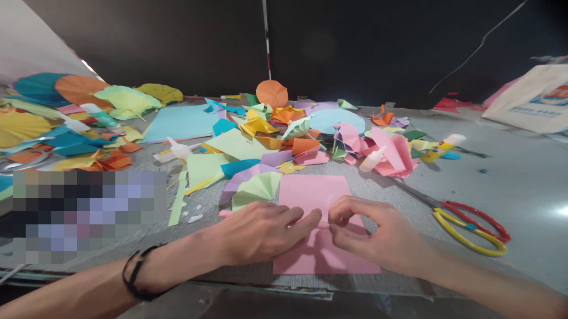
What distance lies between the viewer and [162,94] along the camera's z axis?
2.238 feet

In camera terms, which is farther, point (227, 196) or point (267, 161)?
point (267, 161)

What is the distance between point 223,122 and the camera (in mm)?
431

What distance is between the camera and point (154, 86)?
654 millimetres

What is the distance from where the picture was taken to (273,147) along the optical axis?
40.6 cm

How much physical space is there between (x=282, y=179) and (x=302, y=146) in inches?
4.76

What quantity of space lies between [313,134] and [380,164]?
0.209m

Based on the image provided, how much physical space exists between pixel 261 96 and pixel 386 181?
589mm

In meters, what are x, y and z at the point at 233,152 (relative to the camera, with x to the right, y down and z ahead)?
(-0.122, -0.023, 0.366)

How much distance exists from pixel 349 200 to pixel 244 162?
236mm

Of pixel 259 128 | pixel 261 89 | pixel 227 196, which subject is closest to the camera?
pixel 227 196

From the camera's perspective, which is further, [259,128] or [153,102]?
[153,102]

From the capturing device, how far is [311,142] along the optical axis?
375 mm

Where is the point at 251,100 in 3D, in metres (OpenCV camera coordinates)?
(-0.129, -0.316, 0.595)

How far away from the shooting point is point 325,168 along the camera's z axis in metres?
0.363

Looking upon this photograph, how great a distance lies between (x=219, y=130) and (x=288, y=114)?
0.207 m

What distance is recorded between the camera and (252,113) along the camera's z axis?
49.9 cm

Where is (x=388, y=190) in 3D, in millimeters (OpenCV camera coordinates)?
(230, 90, 313)

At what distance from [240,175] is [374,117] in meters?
0.611

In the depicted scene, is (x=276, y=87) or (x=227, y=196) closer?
(x=227, y=196)

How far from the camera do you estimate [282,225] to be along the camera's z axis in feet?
0.554

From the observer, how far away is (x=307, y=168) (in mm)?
362

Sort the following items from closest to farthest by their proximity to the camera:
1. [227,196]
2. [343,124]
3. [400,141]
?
[227,196]
[400,141]
[343,124]
